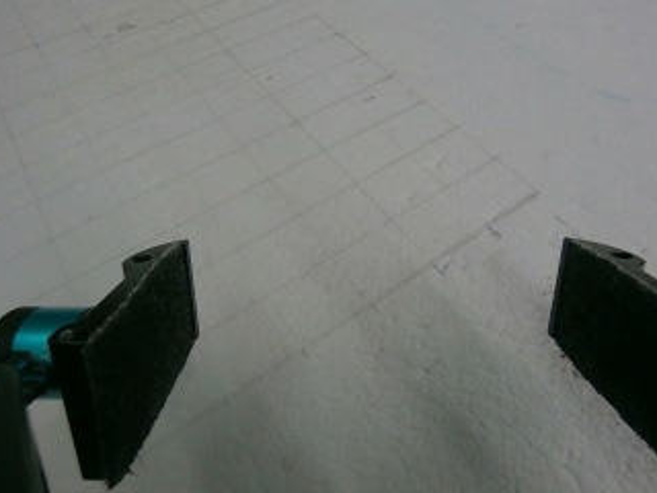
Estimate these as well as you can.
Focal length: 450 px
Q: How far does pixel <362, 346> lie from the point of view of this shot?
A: 12.5 centimeters
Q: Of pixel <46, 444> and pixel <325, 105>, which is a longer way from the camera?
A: pixel <325, 105>
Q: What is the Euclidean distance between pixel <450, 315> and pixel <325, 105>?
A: 9.9 centimeters
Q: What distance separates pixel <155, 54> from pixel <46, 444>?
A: 16.6 centimeters
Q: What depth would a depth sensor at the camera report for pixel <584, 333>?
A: 8.9 centimeters
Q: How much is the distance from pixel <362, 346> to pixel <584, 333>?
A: 5.6 centimeters
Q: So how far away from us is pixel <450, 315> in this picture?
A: 12.9 centimeters
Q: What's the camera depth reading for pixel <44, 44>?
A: 21.0 centimeters
